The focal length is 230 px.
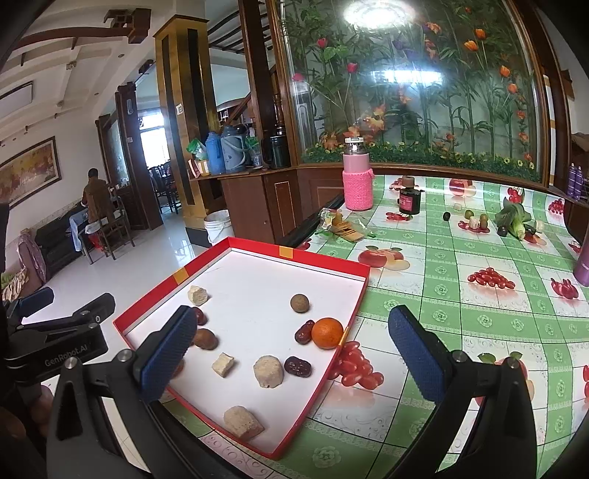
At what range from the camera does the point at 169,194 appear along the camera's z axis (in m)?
3.667

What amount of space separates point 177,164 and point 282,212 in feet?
4.190

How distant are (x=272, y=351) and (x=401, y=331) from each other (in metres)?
0.169

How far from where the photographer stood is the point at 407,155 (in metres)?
1.198

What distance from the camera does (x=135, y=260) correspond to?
2254 mm

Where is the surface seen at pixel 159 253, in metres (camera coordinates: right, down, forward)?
(-1.551, 0.119, 2.335)

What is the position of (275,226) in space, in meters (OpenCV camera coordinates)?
(-0.119, -0.127, 1.680)

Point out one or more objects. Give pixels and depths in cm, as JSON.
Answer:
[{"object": "pink bottle", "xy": [358, 186], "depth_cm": 53.3}]

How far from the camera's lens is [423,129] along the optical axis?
1077mm

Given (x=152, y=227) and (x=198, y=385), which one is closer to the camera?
(x=198, y=385)

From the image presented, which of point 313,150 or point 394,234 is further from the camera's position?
point 313,150

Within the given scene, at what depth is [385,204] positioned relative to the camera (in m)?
0.585

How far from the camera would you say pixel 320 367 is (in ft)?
0.651

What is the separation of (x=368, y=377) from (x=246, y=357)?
0.127 m

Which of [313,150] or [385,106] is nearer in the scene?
[385,106]

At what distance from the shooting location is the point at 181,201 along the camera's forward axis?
7.233 ft

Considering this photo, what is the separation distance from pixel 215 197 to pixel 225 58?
10.703 feet

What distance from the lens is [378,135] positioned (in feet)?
4.021
